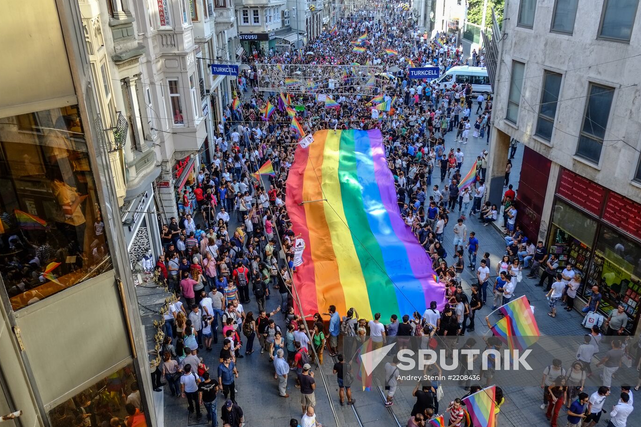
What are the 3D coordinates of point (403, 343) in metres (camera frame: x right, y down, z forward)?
(1.99, 3.14, 12.04)

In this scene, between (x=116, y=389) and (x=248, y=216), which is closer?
(x=116, y=389)

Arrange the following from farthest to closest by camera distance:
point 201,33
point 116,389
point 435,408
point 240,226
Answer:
point 201,33 > point 240,226 > point 435,408 > point 116,389

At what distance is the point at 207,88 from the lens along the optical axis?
2683 cm

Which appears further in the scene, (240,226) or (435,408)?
(240,226)

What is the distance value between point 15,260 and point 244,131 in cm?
2508

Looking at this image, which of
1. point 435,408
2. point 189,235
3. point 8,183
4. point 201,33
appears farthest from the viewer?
point 201,33

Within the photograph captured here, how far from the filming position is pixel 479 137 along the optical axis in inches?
1231

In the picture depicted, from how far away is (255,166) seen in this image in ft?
79.6

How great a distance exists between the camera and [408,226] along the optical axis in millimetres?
17271

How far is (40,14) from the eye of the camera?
3643mm

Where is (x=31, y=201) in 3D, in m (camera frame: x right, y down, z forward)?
(-2.25, -0.09, 3.90)

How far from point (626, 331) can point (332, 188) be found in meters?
10.9

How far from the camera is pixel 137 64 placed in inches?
593

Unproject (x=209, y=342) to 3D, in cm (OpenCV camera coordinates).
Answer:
(-286, 332, 1292)

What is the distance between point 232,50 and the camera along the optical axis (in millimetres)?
40886

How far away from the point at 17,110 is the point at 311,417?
7.84 metres

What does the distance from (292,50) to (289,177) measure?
3874 cm

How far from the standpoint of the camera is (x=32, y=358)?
12.9 feet

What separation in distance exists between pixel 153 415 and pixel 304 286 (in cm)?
873

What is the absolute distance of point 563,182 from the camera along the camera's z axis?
51.5ft

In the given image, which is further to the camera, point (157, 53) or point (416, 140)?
point (416, 140)

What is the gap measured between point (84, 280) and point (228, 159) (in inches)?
806
